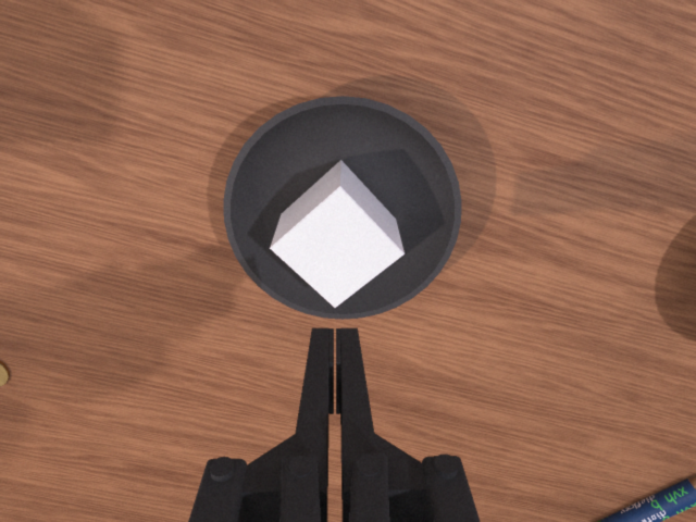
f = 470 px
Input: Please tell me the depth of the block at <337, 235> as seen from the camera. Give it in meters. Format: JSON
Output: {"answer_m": 0.184}
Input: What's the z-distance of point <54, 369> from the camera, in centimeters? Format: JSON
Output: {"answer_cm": 27.1}
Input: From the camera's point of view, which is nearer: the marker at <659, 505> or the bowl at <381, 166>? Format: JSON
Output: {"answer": "bowl"}
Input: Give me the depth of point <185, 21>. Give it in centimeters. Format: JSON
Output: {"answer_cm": 19.0}
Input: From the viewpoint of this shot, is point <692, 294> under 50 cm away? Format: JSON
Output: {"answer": true}
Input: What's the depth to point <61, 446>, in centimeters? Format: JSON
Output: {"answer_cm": 30.0}
